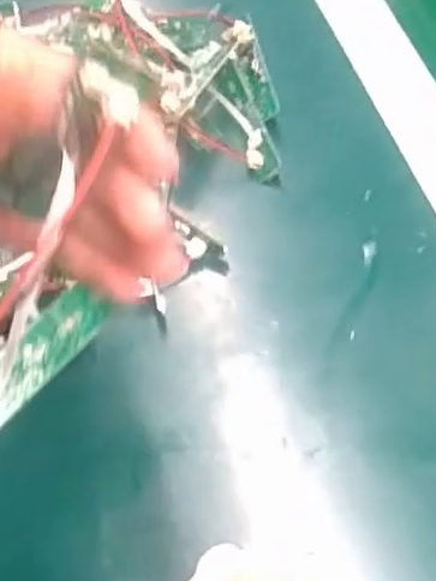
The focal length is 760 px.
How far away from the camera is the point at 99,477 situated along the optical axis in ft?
1.17

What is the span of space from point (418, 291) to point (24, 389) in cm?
21.7

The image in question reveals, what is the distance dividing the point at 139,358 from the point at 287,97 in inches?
6.98

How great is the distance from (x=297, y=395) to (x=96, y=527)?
0.11 metres

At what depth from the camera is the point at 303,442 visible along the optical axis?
36.0cm

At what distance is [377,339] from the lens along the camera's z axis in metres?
0.38

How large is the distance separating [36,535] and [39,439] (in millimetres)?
42

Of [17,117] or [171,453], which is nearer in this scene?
[17,117]

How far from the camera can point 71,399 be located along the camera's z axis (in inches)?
14.58

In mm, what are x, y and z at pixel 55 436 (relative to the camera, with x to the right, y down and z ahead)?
(-76, 68, 364)

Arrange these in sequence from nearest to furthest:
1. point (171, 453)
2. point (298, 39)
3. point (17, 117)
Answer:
point (17, 117) < point (171, 453) < point (298, 39)

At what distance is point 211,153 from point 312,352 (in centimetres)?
12.9

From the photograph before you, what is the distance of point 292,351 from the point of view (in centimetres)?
38.0

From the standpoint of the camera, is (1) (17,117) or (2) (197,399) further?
(2) (197,399)

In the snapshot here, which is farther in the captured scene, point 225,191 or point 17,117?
point 225,191

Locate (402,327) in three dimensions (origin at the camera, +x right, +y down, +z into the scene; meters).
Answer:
(0.092, 0.018, 0.379)

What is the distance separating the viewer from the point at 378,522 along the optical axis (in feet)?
1.12

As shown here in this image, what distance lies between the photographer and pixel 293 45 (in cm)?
45.5

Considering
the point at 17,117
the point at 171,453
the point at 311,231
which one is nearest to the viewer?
the point at 17,117

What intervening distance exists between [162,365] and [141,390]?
0.02 meters

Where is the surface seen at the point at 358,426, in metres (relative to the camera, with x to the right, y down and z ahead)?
(0.066, 0.063, 0.360)

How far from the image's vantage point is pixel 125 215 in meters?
0.21

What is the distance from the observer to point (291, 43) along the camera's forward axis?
45.6cm
